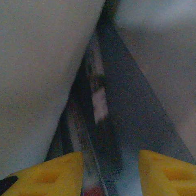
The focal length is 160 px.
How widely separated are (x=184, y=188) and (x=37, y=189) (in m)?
0.053

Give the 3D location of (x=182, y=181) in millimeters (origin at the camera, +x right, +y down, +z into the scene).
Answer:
(31, 30, 56)

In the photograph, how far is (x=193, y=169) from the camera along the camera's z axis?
64mm

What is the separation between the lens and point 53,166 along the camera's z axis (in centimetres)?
7.3

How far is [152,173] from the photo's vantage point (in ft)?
0.213

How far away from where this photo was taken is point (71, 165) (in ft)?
0.239

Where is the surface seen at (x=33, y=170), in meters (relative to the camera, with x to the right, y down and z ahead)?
(-0.028, 0.031, 0.070)

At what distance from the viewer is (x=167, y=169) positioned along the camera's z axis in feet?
0.221

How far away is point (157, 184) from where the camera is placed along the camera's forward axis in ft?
0.191

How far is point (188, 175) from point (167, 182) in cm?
1.4

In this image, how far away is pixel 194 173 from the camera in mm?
61

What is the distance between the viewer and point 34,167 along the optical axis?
0.072 m

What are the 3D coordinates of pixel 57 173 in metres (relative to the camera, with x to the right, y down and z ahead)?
(-0.017, 0.033, 0.070)

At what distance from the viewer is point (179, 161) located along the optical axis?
2.82 inches
